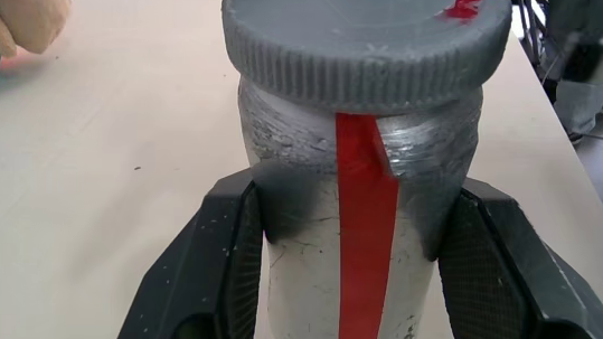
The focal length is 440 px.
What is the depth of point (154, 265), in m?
0.066
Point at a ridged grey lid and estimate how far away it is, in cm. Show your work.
Pixel: (347, 29)
Endpoints: (224, 29), (508, 29)
Size in pixels = 508 - 224 = 284 px
Actual size ≈ 4.3 cm
Depth = focal length × actual size / size in pixels = 440 × 4.3 / 284 = 6.7 cm
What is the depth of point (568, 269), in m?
0.063
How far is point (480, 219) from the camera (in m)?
0.073
